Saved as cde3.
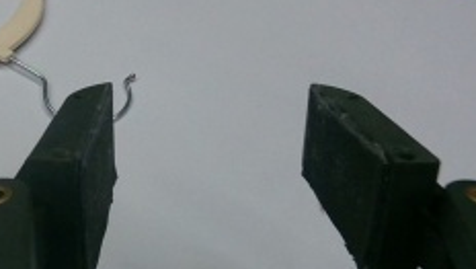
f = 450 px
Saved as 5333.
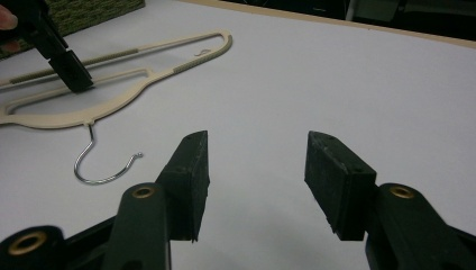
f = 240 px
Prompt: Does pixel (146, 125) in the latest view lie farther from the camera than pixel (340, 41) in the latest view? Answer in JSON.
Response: {"value": false}

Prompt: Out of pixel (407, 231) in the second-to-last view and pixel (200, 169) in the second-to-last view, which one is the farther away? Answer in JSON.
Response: {"value": "pixel (200, 169) in the second-to-last view"}

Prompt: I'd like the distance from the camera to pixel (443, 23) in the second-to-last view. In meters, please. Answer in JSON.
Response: {"value_m": 0.375}

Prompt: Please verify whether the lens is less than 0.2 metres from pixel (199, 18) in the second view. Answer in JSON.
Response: {"value": false}

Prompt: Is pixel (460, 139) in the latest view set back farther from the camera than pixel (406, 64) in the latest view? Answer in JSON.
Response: {"value": false}

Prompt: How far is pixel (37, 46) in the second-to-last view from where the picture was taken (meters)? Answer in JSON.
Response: {"value_m": 0.260}

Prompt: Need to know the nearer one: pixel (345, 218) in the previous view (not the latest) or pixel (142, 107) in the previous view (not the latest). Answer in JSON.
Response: {"value": "pixel (345, 218) in the previous view (not the latest)"}

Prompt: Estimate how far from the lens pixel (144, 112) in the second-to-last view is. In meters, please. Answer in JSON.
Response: {"value_m": 0.239}

